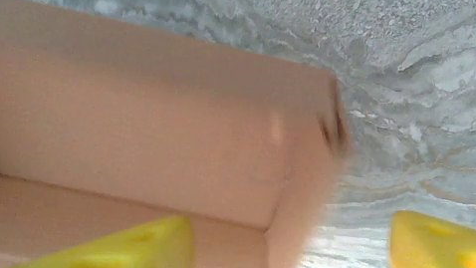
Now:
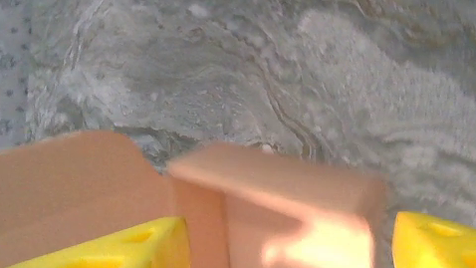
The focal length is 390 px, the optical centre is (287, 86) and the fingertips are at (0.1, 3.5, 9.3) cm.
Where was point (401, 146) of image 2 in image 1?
[427, 68]
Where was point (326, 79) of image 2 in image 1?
[290, 21]
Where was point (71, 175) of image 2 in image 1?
out of view
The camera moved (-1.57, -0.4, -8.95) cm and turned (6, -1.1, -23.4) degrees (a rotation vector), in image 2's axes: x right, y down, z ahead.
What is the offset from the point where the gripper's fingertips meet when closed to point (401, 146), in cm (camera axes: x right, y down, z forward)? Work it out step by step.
In image 1: (427, 68)
Lens distortion: small
Without the rotation = (427, 68) rotated by (-6, 1.1, 23.4) degrees = (424, 167)
Shift in x = 424 − 401 = 23 px
Pixels from centre = 424 − 287 = 137 px
Depth = (focal length × move right − pixels from centre × move ahead) / shift = (390 × (-1.57) − 137 × (-8.95)) / 23 = (-612.3 − (-1226.15)) / 23 = 613.85 / 23 = 26.7 cm
Right of the camera = (x − centre x) × depth / focal length = (401 − 287) × 26.7 / 390 = 7.8 cm
Down from the camera = (y − centre y) × depth / focal length = (146 − 86) × 26.7 / 390 = 4.1 cm
From the fingertips = (right, down, depth) − fingertips = (7.8, 4.1, 26.7) − (0.1, 3.5, 9.3) = (7.7, 0.6, 17.4) cm
Is that point where the fingertips would close? no
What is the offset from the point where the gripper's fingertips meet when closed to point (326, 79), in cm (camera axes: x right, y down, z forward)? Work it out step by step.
In image 1: (290, 21)
Lens distortion: small
Without the rotation = (290, 21) rotated by (-6, 1.1, 23.4) degrees = (314, 69)
Shift in x = 314 − 326 = -12 px
Pixels from centre = 314 − 287 = 27 px
Depth = (focal length × move right − pixels from centre × move ahead) / shift = (390 × (-1.57) − 27 × (-8.95)) / (-12) = (-612.3 − (-241.65)) / (-12) = -370.65 / (-12) = 30.9 cm
Right of the camera = (x − centre x) × depth / focal length = (326 − 287) × 30.9 / 390 = 3.1 cm
Down from the camera = (y − centre y) × depth / focal length = (79 − 86) × 30.9 / 390 = -0.6 cm
From the fingertips = (right, down, depth) − fingertips = (3.1, -0.6, 30.9) − (0.1, 3.5, 9.3) = (3.0, -4.1, 21.6) cm
Is that point where the fingertips would close? no
